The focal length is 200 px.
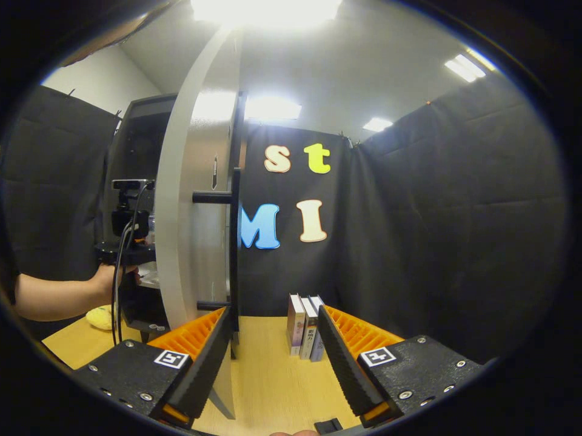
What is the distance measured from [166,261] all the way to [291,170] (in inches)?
47.11

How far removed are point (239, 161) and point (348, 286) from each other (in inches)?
37.48

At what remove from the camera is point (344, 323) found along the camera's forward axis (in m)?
0.10

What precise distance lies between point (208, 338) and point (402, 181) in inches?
41.91

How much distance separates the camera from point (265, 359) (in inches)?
19.54

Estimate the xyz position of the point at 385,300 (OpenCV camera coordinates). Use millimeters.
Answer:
(493, 467, 821)

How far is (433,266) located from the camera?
640 mm

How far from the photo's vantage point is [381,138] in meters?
1.05

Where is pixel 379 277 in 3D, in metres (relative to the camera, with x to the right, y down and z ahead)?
(0.470, 0.347, 0.899)

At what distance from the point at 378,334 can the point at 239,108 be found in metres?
0.56

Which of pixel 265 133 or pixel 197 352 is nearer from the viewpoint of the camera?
pixel 197 352

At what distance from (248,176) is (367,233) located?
2.613ft

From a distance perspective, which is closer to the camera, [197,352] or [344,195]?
[197,352]

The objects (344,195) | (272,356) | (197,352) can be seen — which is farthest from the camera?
(344,195)

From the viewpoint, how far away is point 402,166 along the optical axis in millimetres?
889

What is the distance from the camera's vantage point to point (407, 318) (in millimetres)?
675

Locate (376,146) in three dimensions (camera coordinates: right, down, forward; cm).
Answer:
(55.4, -52.0, 108.7)

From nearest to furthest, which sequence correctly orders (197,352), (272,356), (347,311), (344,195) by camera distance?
1. (197,352)
2. (272,356)
3. (347,311)
4. (344,195)

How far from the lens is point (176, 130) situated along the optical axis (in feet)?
0.28

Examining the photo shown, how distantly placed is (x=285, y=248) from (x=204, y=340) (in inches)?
38.69

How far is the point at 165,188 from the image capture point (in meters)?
0.09

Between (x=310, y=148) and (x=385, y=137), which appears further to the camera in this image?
(x=310, y=148)

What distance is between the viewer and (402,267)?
0.79 meters
